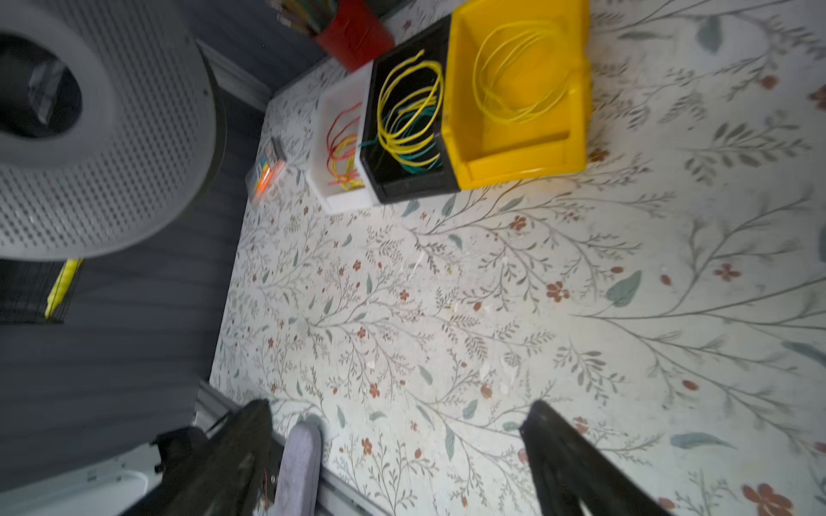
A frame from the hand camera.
Prompt: The grey spool at (99, 183) — how much sideways and how much up or down to line up?
Response: left by 19.5 centimetres and up by 3.9 centimetres

Prompt: Tell me whether the jaws would still fall short of the grey spool at (99, 183) once pushed 6 centimetres along their axis. Answer yes or no.
Response: yes

